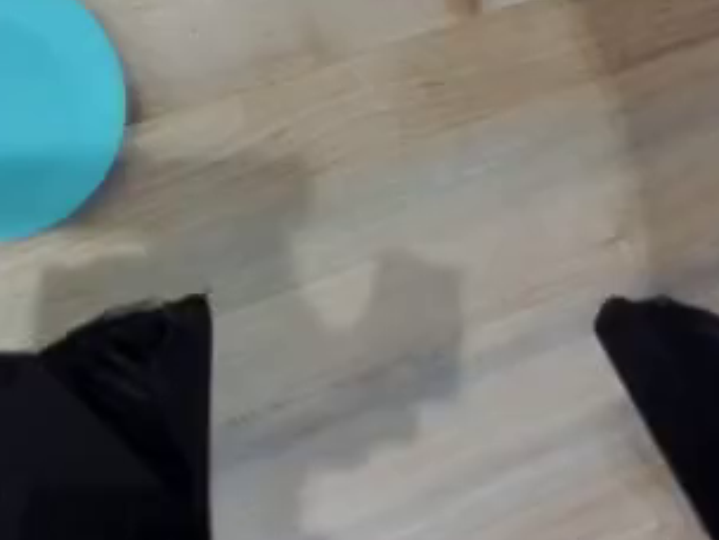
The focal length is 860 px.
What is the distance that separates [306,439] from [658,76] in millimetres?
242

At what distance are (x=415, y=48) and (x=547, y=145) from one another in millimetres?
78

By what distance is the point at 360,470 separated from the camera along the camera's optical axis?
40.1cm

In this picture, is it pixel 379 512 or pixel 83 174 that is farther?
pixel 379 512

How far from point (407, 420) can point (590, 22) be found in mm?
207

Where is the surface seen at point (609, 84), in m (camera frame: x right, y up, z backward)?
(0.116, 0.089, -0.435)

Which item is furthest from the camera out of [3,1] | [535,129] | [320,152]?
[535,129]

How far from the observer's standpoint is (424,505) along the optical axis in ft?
1.35

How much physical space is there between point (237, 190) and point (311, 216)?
0.117ft

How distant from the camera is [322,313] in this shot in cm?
39.4

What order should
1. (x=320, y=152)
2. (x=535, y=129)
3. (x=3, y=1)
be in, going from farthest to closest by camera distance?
(x=535, y=129), (x=320, y=152), (x=3, y=1)

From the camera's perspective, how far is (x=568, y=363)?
0.43m

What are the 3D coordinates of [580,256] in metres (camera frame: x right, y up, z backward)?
(0.102, 0.006, -0.432)

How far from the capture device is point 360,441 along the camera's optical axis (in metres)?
0.40

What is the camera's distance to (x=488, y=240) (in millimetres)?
418

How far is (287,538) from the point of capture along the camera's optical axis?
391 millimetres

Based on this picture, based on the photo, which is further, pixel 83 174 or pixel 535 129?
pixel 535 129

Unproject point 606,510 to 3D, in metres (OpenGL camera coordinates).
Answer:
(0.115, -0.114, -0.440)

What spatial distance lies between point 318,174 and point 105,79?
103 mm

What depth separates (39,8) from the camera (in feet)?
1.13

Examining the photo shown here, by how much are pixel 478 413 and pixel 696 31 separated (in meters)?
0.21

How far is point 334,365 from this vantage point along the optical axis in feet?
1.30

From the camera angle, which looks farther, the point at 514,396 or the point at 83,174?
the point at 514,396
